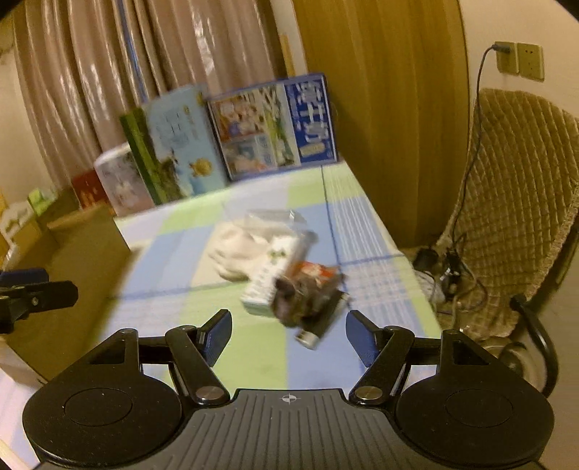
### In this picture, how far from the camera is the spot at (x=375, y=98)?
61.9 cm.

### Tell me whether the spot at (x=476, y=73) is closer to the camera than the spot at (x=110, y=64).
Yep.

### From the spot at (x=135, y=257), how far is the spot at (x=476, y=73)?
101.6 cm.

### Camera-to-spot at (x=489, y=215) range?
58.4 cm.

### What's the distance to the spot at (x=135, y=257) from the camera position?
49.6 cm.

